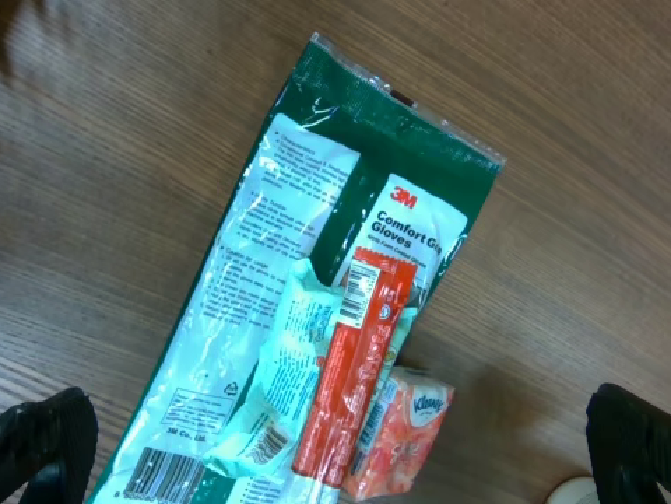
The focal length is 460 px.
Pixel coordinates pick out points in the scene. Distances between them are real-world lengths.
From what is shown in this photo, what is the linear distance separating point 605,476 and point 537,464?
29.2 cm

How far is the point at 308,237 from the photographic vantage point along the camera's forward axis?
0.253 m

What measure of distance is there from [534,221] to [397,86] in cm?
13.0

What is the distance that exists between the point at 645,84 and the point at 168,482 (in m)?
0.399

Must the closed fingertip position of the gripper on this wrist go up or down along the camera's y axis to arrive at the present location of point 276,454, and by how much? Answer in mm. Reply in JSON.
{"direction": "down", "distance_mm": 72}

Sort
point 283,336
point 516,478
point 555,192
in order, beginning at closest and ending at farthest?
point 283,336 < point 555,192 < point 516,478

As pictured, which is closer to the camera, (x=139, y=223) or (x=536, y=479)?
(x=139, y=223)

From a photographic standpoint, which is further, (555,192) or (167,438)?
(555,192)

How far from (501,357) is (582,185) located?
132 mm

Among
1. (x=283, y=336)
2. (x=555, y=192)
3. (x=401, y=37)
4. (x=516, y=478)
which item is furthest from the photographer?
(x=516, y=478)

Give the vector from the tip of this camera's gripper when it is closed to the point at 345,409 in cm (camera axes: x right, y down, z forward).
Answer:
(0.3, 4.6, 13.6)

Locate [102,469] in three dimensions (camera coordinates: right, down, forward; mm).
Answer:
(-43, 41, 85)

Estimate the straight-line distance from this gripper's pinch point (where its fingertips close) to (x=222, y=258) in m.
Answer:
0.164

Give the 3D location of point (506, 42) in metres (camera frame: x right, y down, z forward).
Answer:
(0.108, -0.132, 0.282)

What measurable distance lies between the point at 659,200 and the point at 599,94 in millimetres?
94

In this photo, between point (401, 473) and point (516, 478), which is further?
point (516, 478)

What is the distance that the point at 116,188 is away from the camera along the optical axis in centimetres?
24.3

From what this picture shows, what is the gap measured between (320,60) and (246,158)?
6.7cm

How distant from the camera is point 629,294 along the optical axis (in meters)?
0.329

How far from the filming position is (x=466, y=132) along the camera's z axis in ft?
0.929

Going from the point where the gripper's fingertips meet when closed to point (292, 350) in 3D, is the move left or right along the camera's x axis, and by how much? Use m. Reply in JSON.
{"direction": "left", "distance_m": 0.024}

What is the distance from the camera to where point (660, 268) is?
0.332 meters

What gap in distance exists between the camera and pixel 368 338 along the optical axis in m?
0.229

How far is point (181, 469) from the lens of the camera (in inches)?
9.92

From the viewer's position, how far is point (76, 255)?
24.3 cm

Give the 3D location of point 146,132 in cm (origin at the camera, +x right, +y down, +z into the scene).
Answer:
(-10.0, -6.3, 24.3)

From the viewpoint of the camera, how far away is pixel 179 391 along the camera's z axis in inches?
9.66
